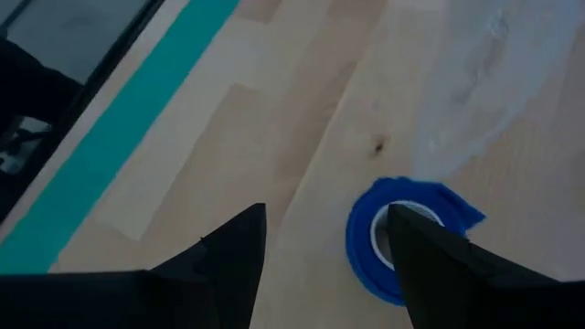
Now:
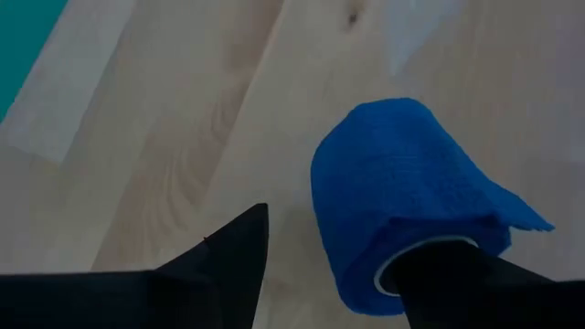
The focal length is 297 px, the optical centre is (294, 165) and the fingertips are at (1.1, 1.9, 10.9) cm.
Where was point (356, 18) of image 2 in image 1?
[381, 148]
